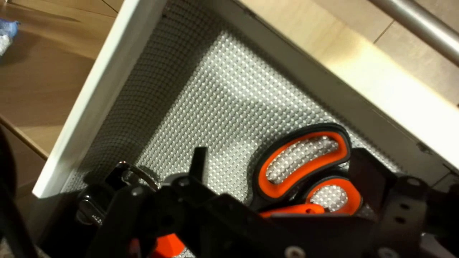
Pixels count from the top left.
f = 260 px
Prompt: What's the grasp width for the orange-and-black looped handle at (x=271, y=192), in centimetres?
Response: About 4.0 centimetres across.

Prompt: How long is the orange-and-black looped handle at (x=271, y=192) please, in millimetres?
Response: My estimate is 90 millimetres.

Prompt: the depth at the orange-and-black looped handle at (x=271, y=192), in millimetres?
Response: About 225 millimetres.

